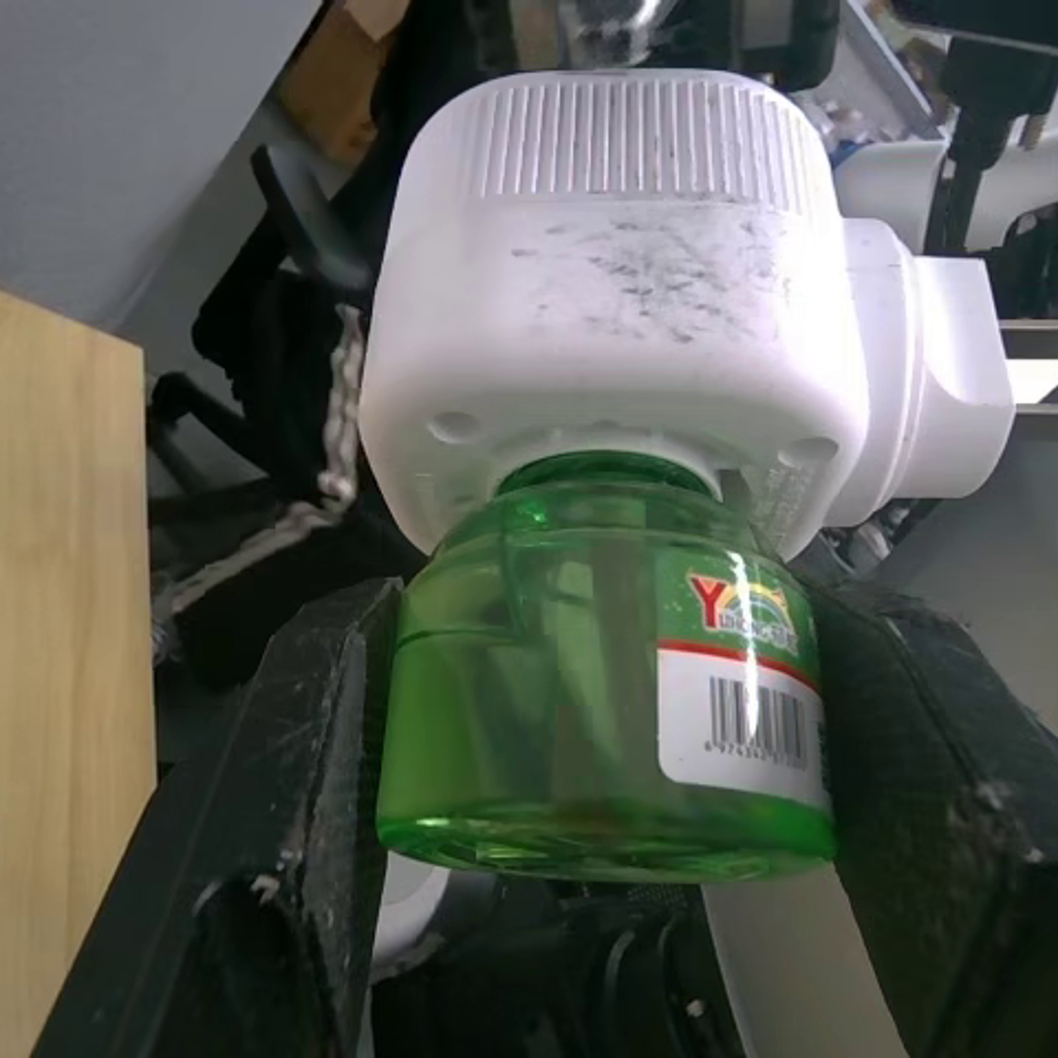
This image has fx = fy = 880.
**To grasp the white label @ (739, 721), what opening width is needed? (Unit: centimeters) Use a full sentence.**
The real-world width of the white label @ (739, 721) is close to 1.0 cm.

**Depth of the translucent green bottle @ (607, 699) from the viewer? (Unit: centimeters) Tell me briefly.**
The depth of the translucent green bottle @ (607, 699) is 6.9 cm.

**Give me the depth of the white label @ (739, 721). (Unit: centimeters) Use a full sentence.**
The white label @ (739, 721) lies at roughly 7.1 cm from the camera.

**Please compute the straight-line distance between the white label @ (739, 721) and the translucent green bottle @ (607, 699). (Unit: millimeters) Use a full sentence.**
The actual distance between the white label @ (739, 721) and the translucent green bottle @ (607, 699) is close to 11 mm.

